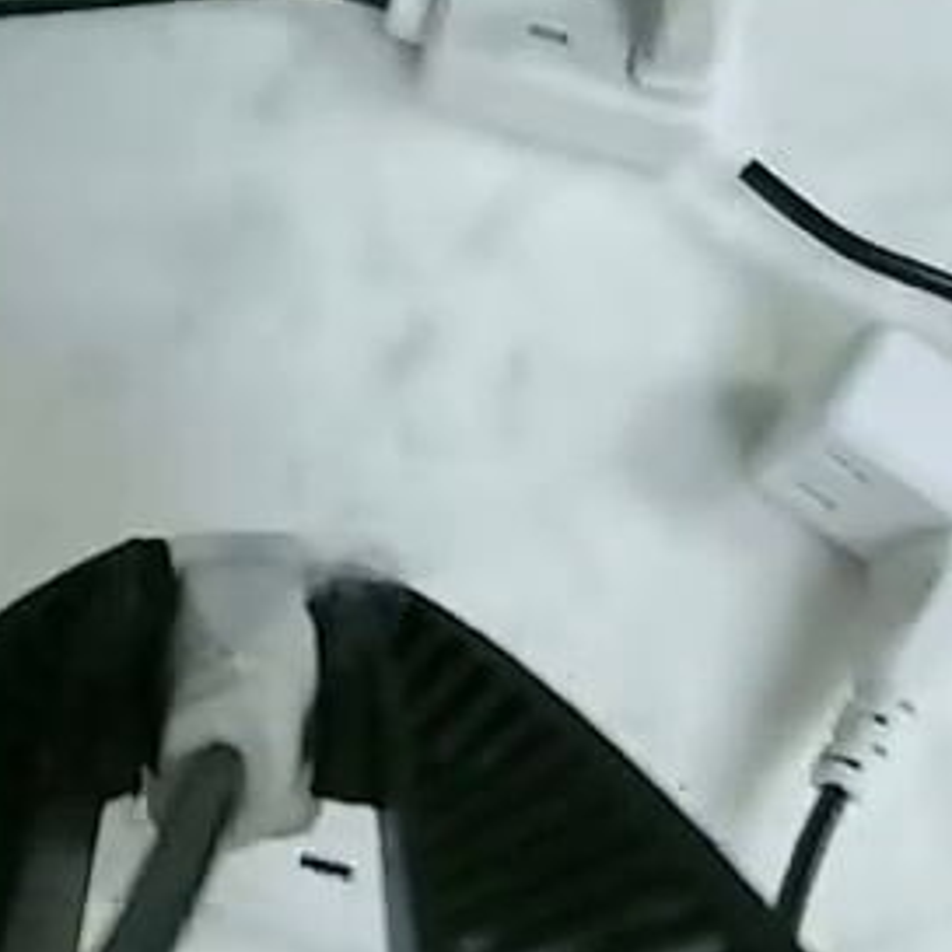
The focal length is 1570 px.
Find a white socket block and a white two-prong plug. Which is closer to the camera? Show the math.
White socket block: at (544, 19), depth ≈ 25.3 cm
White two-prong plug: at (232, 687), depth ≈ 12.2 cm
Compare the depths: 12.2 < 25.3
Answer: white two-prong plug
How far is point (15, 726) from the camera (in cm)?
11.3
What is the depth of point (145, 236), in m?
0.247
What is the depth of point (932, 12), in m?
0.278
